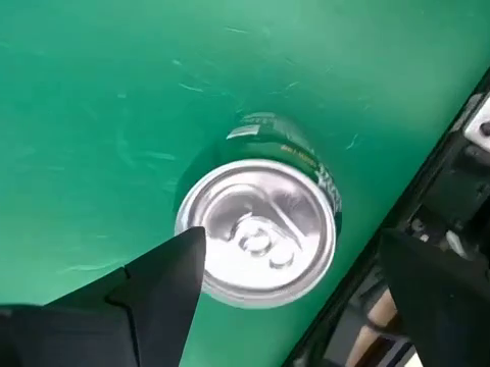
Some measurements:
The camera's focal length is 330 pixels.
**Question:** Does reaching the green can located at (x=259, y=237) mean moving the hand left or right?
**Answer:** left

